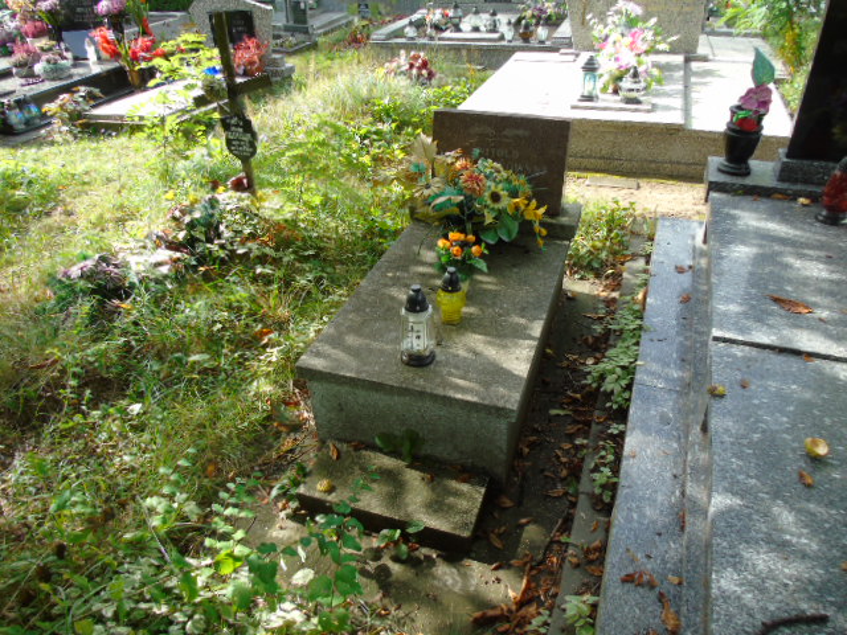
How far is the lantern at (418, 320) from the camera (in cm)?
191.8
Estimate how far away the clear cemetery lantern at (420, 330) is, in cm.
191.8
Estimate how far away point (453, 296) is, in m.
1.92
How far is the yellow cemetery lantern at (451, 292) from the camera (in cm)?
196.3
